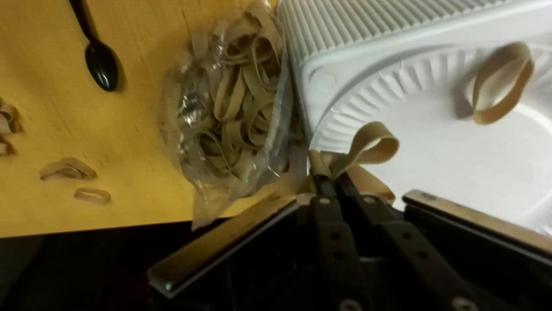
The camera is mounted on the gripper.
Query: What is the depth value of the black spoon at (101, 65)? I need it in cm. Tell me briefly.
Result: 37.8 centimeters or so.
Query: What's the camera depth reading for point (456, 102)? I need it in cm. Answer in a sentence.
Result: Point (456, 102) sits about 21.8 centimeters away.
Query: Report the depth value at point (453, 276). I need it in cm. Tell me briefly.
Result: Roughly 7.9 centimeters from the viewpoint.
Query: Please tell me the depth of point (210, 112) as seen from the camera. I need it in cm. Tell me briefly.
Result: Close to 29.1 centimeters.
Query: From the camera's point of view, is point (285, 115) more than 60 centimeters away?
Result: No
Query: What's the distance to point (228, 154) from the camera position? I need it in cm. Answer in a sentence.
Result: I'd estimate 30.1 centimeters.
Query: Estimate the true distance between the black spoon at (101, 65) and point (210, 112). I need it in cm. Tell me briefly.
Result: Estimated: 18.4 centimeters.
